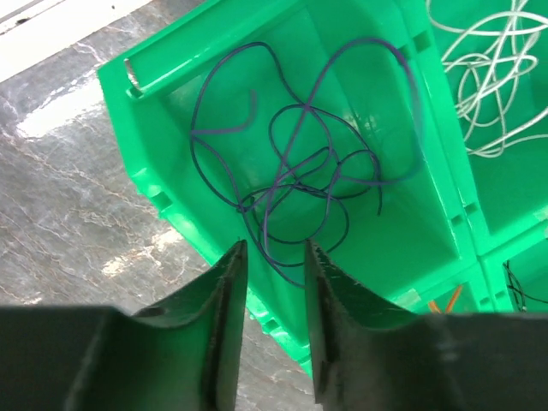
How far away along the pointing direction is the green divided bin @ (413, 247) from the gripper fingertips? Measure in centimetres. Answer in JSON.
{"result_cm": 2.9}
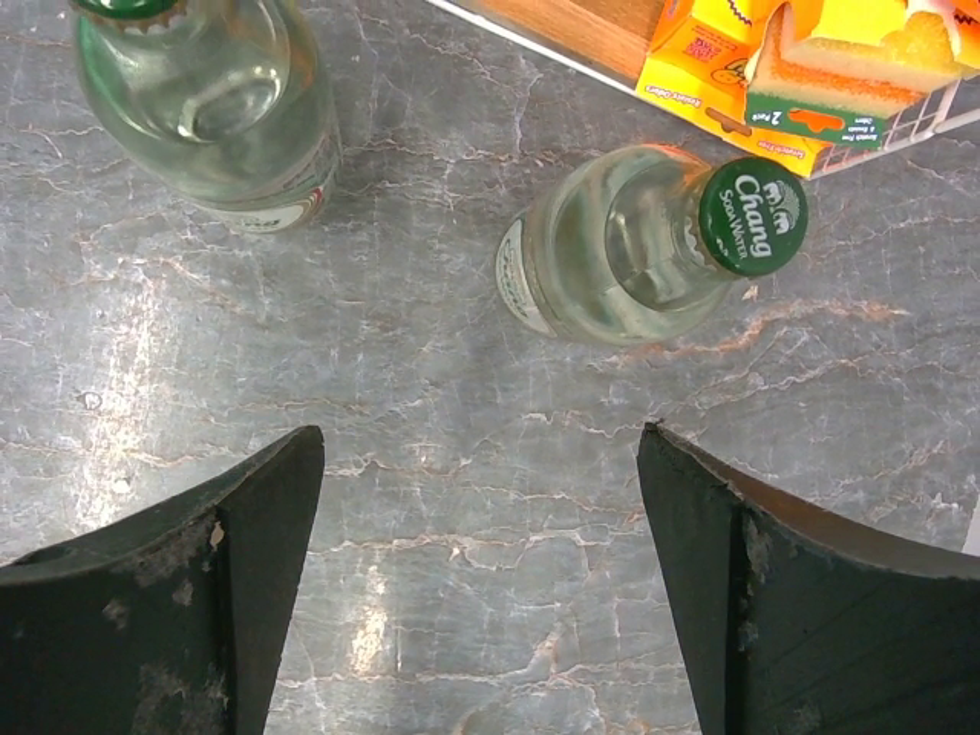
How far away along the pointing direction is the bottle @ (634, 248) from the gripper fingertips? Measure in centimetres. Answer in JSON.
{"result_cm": 4.6}
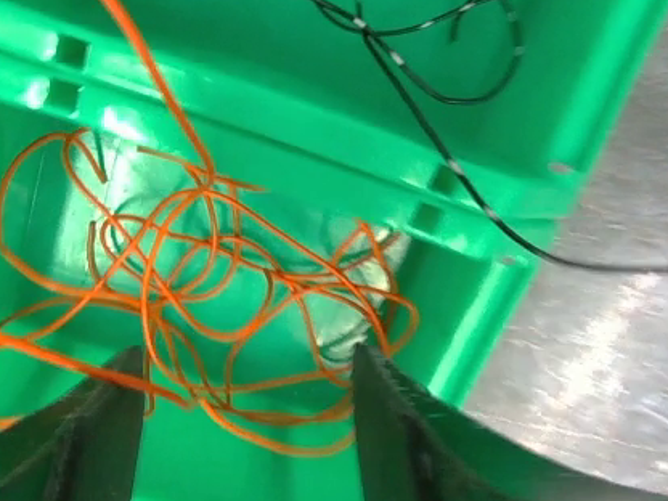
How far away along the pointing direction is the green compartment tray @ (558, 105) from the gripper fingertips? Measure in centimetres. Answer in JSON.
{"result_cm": 6.9}
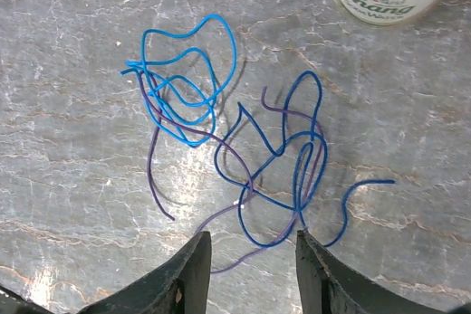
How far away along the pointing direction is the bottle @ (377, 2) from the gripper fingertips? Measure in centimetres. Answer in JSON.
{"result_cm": 7.9}
